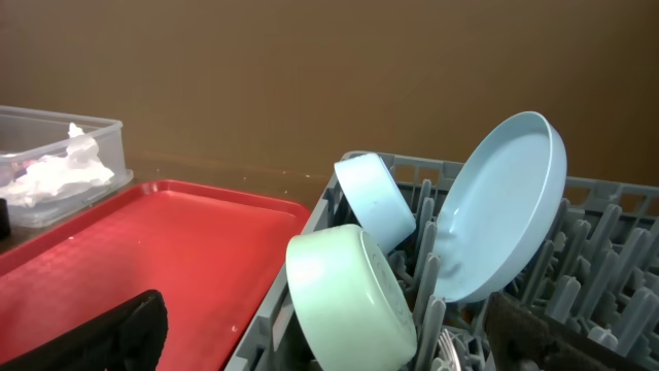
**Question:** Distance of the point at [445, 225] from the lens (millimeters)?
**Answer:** 393 mm

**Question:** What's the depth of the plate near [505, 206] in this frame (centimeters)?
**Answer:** 32.2 cm

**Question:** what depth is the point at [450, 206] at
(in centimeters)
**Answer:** 39.9 cm

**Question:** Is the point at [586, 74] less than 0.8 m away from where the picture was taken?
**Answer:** yes

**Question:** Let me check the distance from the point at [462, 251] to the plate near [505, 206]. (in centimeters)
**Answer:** 6.7 cm

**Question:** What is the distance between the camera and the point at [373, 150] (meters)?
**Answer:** 0.610 m

